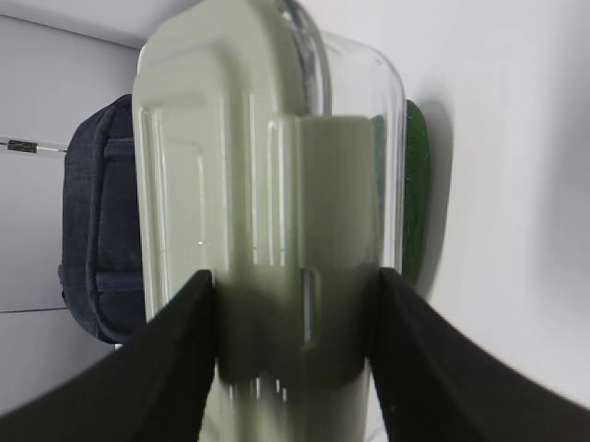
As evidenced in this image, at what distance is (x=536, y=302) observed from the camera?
0.215 metres

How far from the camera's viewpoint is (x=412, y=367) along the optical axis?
8.2 centimetres

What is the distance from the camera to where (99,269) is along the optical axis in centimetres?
36.2

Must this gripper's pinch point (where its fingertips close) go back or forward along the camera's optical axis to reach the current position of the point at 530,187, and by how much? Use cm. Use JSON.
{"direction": "forward", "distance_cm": 10.0}

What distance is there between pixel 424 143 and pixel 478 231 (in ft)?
0.220

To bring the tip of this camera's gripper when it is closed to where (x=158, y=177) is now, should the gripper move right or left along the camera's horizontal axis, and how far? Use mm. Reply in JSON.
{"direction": "left", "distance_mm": 41}

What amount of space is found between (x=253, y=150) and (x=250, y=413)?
58 mm

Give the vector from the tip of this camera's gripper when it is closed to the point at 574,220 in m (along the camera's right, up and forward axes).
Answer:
(0.125, 0.018, 0.083)

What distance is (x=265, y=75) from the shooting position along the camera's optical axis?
8.5cm

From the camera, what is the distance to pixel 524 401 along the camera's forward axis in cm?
6.4

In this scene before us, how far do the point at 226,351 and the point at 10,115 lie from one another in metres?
0.900

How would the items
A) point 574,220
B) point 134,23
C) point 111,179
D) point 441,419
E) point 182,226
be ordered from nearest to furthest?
1. point 441,419
2. point 182,226
3. point 574,220
4. point 111,179
5. point 134,23

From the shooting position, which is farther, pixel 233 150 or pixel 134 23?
pixel 134 23

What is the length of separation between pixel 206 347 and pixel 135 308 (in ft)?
0.989

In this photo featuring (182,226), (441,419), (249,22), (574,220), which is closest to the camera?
(441,419)

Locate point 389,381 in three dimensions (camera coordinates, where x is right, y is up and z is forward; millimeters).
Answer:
(20, -38, 98)

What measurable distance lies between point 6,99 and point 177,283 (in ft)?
2.866

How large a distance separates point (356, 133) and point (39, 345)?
102.9 centimetres

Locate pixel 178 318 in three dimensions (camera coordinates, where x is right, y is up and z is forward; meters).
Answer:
(-0.023, -0.023, 0.090)

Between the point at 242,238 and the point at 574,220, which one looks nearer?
the point at 242,238

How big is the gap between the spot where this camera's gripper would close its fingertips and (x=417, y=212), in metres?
0.169

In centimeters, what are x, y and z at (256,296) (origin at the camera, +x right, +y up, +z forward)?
(-0.8, -1.9, 9.3)

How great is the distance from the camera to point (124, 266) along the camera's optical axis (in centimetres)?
36.2

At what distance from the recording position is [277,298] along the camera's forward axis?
90 mm

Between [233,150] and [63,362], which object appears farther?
[63,362]

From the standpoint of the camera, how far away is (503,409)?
6.2cm

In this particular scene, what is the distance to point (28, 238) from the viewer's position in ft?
2.810
